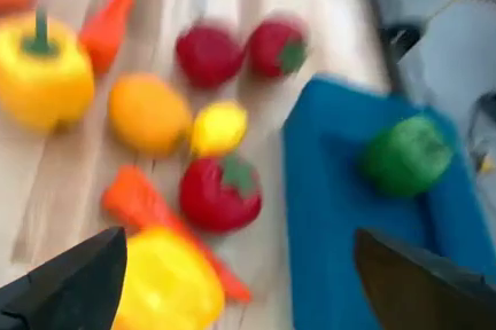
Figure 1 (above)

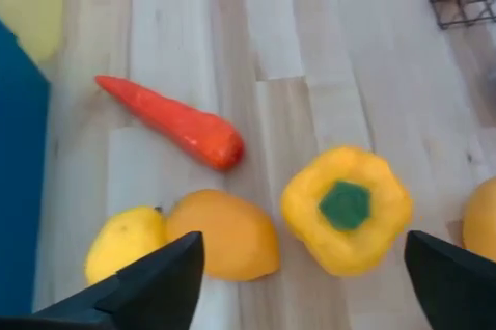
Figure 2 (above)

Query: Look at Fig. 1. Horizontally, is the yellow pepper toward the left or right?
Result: Left.
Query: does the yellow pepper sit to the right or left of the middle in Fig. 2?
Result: Right.
